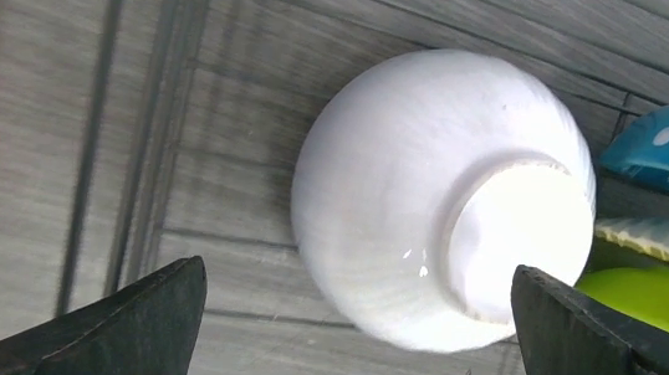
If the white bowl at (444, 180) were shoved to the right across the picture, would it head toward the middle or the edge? the edge
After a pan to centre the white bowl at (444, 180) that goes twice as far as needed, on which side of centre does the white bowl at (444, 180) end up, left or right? left
